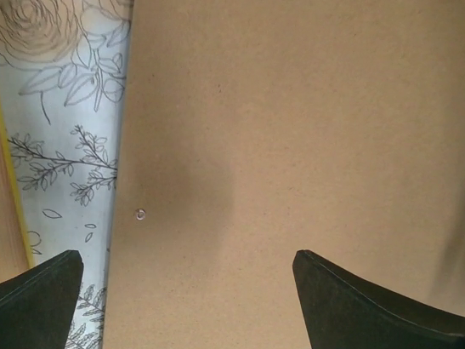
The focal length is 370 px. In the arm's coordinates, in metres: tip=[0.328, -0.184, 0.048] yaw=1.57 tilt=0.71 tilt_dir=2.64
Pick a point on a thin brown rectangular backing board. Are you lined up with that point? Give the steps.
Thin brown rectangular backing board: at (331, 117)
Spot straight below the gripper: (161, 228)
Offset right in the image ≈ 0.099 m
Offset up in the image ≈ 0.054 m
Image right, in the arm's axes = (cos(yaw), sin(yaw)) = (cos(1.57), sin(1.57)) = (0.001, 1.000)
Image up, in the arm's axes = (-sin(yaw), cos(yaw)) = (-1.000, 0.001)
Move = offset right × image right + offset up × image up = 0.099 × (0.001, 1.000) + 0.054 × (-1.000, 0.001) = (-0.054, 0.099) m
New position = tip + move = (0.328, -0.184) + (-0.054, 0.099) = (0.274, -0.085) m
Distance to move = √((-0.054)² + 0.099²) = 0.113 m
Lined up (within 0.02 m)? 0.113 ≥ 0.02, so no
